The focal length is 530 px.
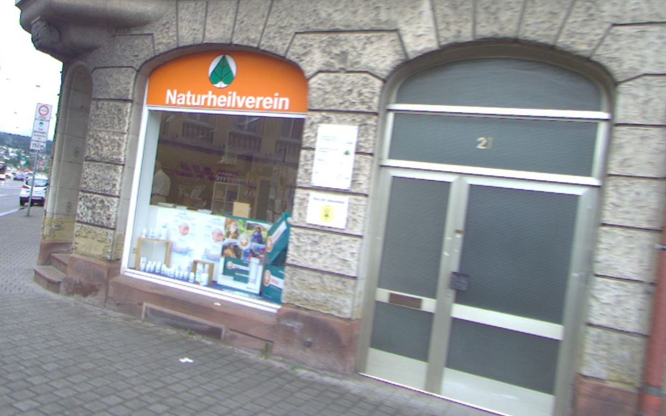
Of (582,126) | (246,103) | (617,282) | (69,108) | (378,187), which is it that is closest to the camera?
(617,282)

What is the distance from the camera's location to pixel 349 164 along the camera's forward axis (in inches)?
205

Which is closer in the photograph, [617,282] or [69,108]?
[617,282]

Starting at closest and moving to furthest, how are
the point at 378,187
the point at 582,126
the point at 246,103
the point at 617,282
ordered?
the point at 617,282 → the point at 582,126 → the point at 378,187 → the point at 246,103

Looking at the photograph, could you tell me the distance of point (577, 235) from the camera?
15.5 ft

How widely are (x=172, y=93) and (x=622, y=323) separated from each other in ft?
16.7

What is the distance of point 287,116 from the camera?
579 centimetres

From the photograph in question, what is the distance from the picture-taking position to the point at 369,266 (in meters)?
5.39

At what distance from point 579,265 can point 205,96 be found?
4.20 meters

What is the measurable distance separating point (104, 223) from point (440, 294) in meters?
4.01

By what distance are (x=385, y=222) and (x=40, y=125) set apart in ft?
58.5

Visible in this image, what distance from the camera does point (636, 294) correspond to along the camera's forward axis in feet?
14.4

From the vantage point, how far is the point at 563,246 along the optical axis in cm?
485

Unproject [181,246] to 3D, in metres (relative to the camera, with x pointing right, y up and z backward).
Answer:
(-1.99, -0.49, -6.76)

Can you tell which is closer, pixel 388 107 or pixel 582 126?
pixel 582 126

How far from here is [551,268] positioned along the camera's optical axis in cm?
486

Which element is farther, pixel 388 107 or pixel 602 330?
pixel 388 107

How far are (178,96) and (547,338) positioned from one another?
466cm

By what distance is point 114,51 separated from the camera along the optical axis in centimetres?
634

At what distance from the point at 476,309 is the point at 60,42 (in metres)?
5.91

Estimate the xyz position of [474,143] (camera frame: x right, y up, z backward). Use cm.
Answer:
(129, 58, -513)

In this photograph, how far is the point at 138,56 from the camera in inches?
245

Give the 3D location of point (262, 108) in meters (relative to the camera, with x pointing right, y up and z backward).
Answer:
(-0.80, 1.07, -5.87)
